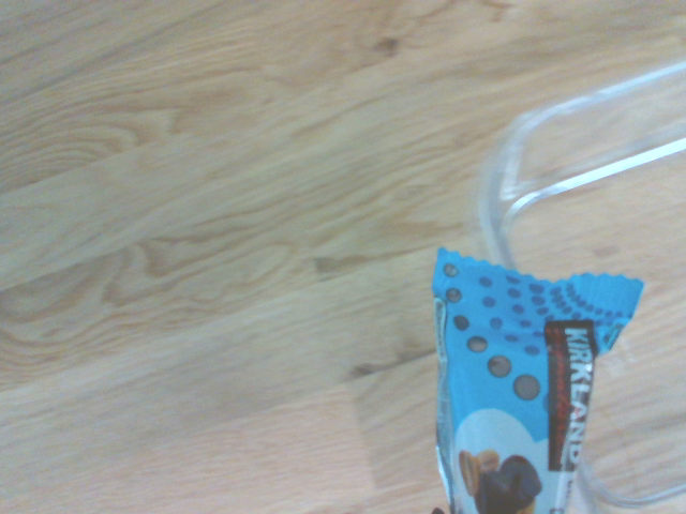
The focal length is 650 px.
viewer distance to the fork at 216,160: Fork not found
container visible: Yes
